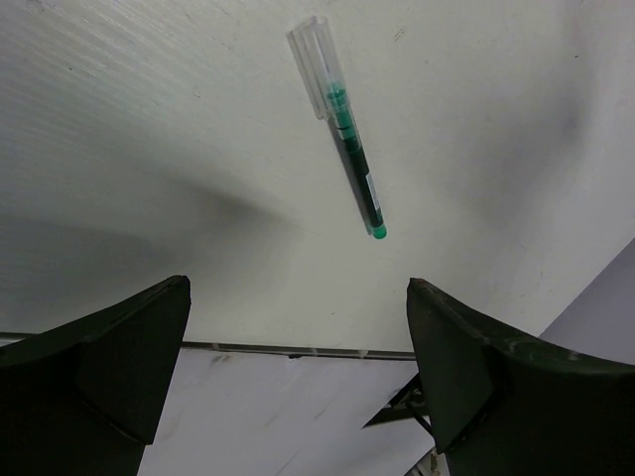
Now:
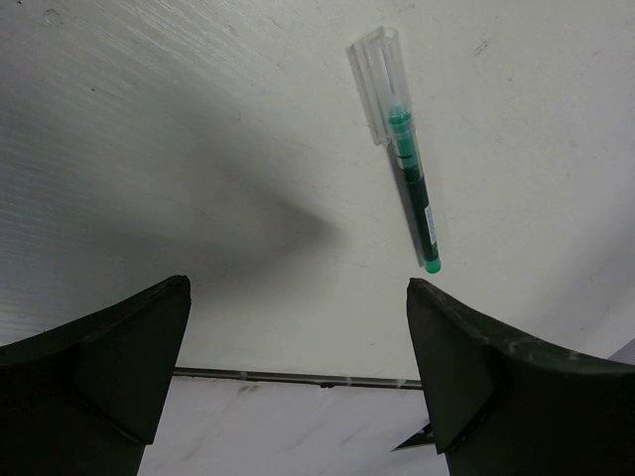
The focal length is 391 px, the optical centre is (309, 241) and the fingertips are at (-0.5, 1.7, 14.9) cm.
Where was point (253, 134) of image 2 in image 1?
[211, 110]
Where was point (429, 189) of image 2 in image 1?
[368, 157]
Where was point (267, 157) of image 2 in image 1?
[225, 131]
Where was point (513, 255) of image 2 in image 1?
[450, 221]
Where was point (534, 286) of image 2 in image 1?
[474, 252]
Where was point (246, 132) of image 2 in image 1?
[205, 108]
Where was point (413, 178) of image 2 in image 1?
[353, 147]
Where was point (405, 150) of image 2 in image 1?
[343, 122]
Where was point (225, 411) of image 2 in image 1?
[200, 383]
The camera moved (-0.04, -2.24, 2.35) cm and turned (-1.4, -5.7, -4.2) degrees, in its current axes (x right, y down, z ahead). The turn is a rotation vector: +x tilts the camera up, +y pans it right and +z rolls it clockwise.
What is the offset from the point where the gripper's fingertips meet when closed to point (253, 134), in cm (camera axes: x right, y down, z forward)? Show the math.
In image 1: (211, 110)
Lens distortion: small
With the camera's turn undone = (211, 110) rotated by (1.4, 5.7, 4.2) degrees = (261, 96)
Shift in y = 96 - 134 = -38 px
Pixels from centre = 96 - 241 = -145 px
Depth = (focal length * move down - pixels from centre * move ahead) / shift = (391 * (-2.24) - (-145) * 2.35) / (-38) = (-875.84 - (-340.75)) / (-38) = -535.09 / (-38) = 14.1 cm
Right of the camera = (x - centre x) * depth / focal length = (253 - 309) * 14.1 / 391 = -2.0 cm
Down from the camera = (y - centre y) * depth / focal length = (134 - 241) * 14.1 / 391 = -3.9 cm
Offset = (right, down, depth) - fingertips = (-2.0, -3.9, 14.1) - (-0.5, 1.7, 14.9) = (-1.5, -5.6, -0.8) cm
Between the fingers? no
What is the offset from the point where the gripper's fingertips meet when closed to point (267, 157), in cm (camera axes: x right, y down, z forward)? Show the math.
In image 1: (225, 131)
Lens distortion: small
With the camera's turn undone = (225, 131) rotated by (1.4, 5.7, 4.2) degrees = (273, 118)
Shift in y = 118 - 157 = -39 px
Pixels from centre = 118 - 241 = -123 px
Depth = (focal length * move down - pixels from centre * move ahead) / shift = (391 * (-2.24) - (-123) * 2.35) / (-39) = (-875.84 - (-289.05)) / (-39) = -586.79 / (-39) = 15.0 cm
Right of the camera = (x - centre x) * depth / focal length = (267 - 309) * 15.0 / 391 = -1.6 cm
Down from the camera = (y - centre y) * depth / focal length = (157 - 241) * 15.0 / 391 = -3.2 cm
Offset = (right, down, depth) - fingertips = (-1.6, -3.2, 15.0) - (-0.5, 1.7, 14.9) = (-1.1, -4.9, 0.1) cm
Between the fingers? no
